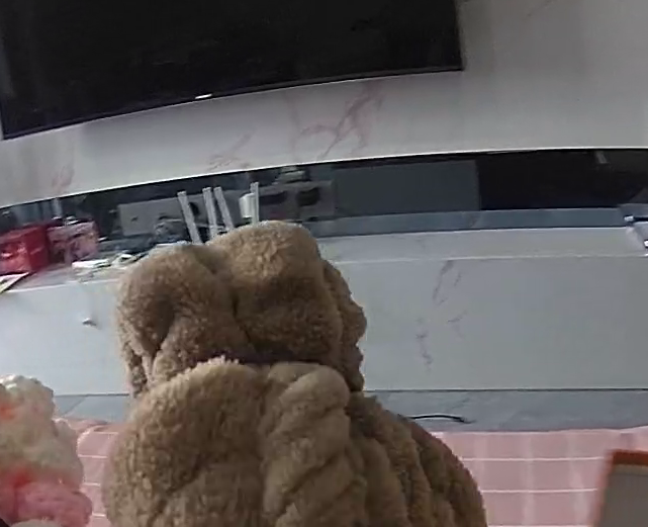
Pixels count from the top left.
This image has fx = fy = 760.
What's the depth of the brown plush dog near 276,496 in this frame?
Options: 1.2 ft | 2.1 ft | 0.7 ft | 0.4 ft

0.4 ft

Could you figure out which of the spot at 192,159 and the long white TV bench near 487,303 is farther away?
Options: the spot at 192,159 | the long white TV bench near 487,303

the spot at 192,159

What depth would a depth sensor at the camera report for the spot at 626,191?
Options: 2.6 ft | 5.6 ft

5.6 ft

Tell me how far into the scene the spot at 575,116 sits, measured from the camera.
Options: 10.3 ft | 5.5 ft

5.5 ft

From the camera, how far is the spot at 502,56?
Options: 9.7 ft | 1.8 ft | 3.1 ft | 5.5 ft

5.5 ft

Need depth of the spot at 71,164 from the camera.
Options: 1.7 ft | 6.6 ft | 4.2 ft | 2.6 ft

6.6 ft

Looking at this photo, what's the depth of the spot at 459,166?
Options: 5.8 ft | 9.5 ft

5.8 ft

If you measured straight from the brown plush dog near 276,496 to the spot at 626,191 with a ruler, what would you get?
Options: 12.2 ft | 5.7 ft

5.7 ft

